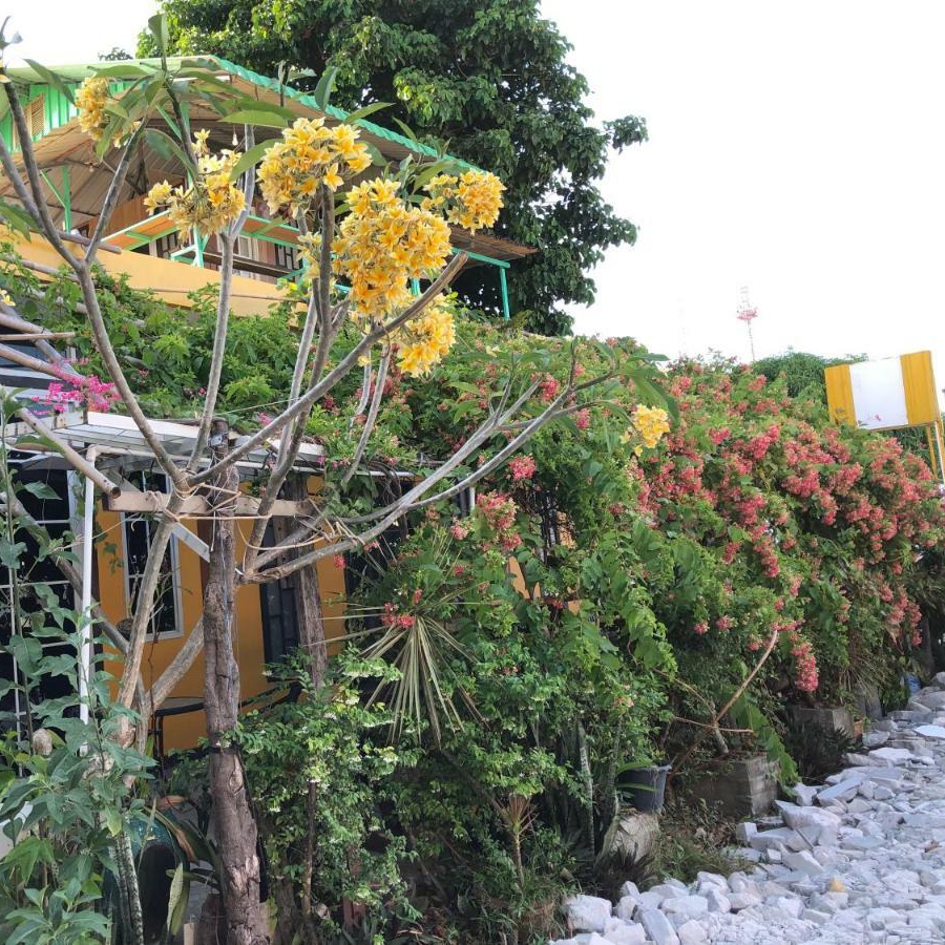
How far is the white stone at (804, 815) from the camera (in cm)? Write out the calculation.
Opposite edges: (779, 813), (840, 823)
Physical size ≈ 33.2 cm
Apparent size = √((840 − 779)² + (823 − 813)²) = 62 px
Focal length ≈ 990 px
Depth = focal length × physical size ÷ apparent size = 990 × 33.2 ÷ 62 = 530.1 cm
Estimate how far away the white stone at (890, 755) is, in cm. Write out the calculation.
Opposite edges: (869, 753), (912, 757)
Physical size ≈ 29.6 cm
Apparent size = √((912 − 869)² + (757 − 753)²) = 43 px
Depth = focal length × physical size ÷ apparent size = 990 × 29.6 ÷ 43 = 681.5 cm
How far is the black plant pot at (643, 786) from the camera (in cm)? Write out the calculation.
Opposite edges: (617, 783), (666, 783)
Physical size ≈ 23.3 cm
Apparent size = 666 − 617 = 49 px
Depth = focal length × physical size ÷ apparent size = 990 × 23.3 ÷ 49 = 470.8 cm
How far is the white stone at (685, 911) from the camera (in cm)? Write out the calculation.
Opposite edges: (665, 913), (707, 902)
Physical size ≈ 18.6 cm
Apparent size = √((707 − 665)² + (913 − 902)²) = 43 px
Depth = focal length × physical size ÷ apparent size = 990 × 18.6 ÷ 43 = 428.2 cm
